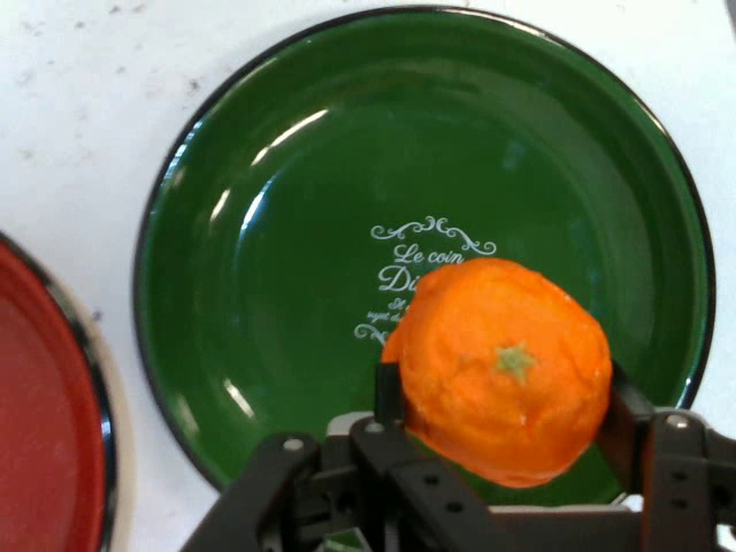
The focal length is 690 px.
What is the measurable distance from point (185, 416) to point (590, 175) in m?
0.191

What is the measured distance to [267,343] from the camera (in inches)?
11.69

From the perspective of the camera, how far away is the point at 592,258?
292 millimetres

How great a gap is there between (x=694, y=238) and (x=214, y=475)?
0.203 meters

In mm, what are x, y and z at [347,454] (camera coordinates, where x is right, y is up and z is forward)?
(-4, -35, 137)

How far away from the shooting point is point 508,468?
15.7 cm

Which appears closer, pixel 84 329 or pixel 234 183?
pixel 84 329

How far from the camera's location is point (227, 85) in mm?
289

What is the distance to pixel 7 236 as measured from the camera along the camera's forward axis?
11.31 inches

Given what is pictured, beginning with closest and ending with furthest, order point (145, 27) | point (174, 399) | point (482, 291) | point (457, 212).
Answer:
point (482, 291)
point (174, 399)
point (457, 212)
point (145, 27)

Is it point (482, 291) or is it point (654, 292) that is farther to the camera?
point (654, 292)

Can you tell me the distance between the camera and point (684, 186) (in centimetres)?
26.8

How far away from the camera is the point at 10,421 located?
0.297 m

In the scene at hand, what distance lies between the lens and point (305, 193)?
307mm

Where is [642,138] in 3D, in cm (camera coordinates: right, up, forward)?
(10.7, 5.4, 27.5)

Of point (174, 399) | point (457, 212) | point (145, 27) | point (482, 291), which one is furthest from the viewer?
point (145, 27)

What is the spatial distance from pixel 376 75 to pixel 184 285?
0.123 metres

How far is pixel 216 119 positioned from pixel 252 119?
0.016 meters

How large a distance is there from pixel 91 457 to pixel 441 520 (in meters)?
0.212

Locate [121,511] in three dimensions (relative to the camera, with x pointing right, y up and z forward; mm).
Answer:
(-104, -99, 294)

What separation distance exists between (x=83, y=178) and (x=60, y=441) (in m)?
0.116

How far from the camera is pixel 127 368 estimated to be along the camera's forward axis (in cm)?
30.4

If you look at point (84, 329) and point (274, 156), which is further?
point (274, 156)
